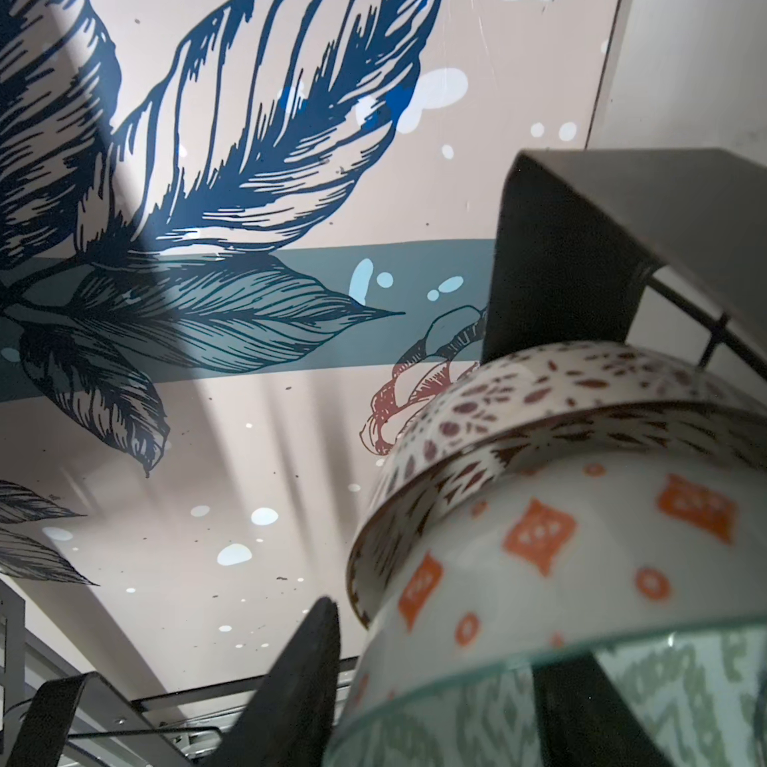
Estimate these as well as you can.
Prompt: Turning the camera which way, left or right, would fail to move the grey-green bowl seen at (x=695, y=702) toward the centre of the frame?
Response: left

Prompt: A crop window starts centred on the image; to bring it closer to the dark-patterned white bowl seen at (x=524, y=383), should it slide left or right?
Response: right

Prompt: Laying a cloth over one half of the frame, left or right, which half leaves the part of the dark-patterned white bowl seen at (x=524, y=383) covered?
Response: right

